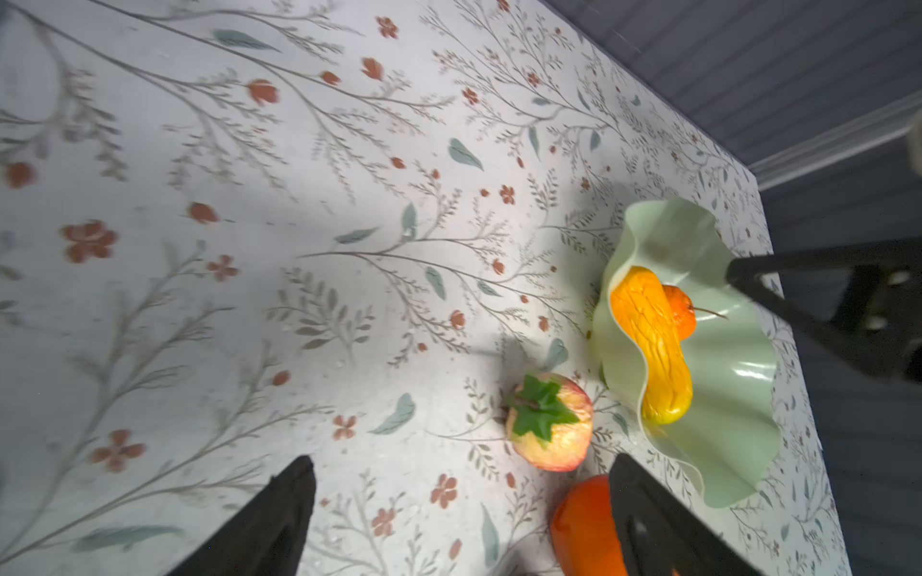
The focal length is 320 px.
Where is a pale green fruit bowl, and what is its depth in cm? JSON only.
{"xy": [721, 440], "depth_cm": 27.8}
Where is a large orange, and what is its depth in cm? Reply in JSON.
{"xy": [587, 546], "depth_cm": 18.1}
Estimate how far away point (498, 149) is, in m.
0.269
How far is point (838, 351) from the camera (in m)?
0.164
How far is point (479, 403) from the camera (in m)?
0.210
